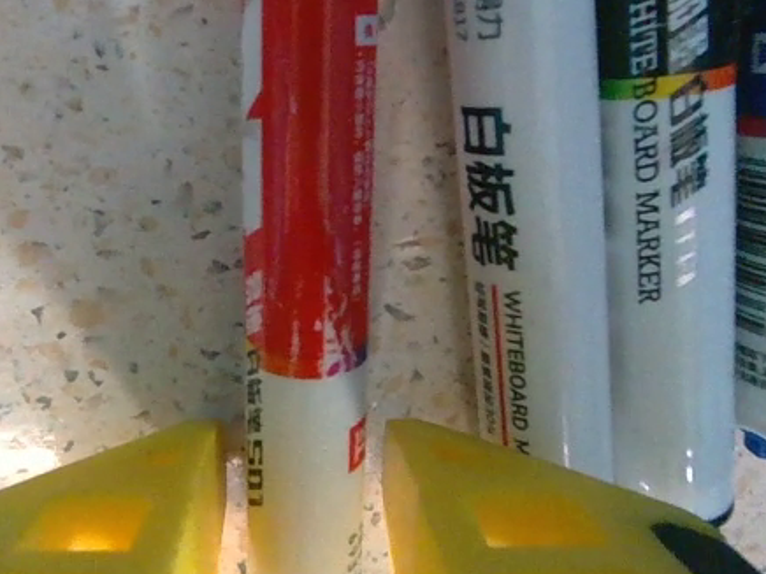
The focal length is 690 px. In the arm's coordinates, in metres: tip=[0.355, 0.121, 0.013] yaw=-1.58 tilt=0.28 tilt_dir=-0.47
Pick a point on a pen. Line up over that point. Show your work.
Pen: at (310, 34)
Where the gripper would land: (304, 455)
Offset right in the picture ~ -0.002 m
Offset up in the picture ~ 0.055 m
Picture right, in the arm's axes = (cos(yaw), sin(yaw)) = (cos(-1.58), sin(-1.58)) = (-0.009, -1.000)
Picture up, in the arm's axes = (-sin(yaw), cos(yaw)) = (1.000, -0.009)
Move = offset right * picture right + offset up * picture up = -0.002 * (-0.009, -1.000) + 0.055 * (1.000, -0.009) = (0.055, 0.002) m
Target = tip + move = (0.355, 0.121) + (0.055, 0.002) = (0.410, 0.123) m
Distance to move = sqrt(0.055**2 + 0.002**2) = 0.055 m
Lined up before the move (within 0.02 m)? 0.055 >= 0.02, so no
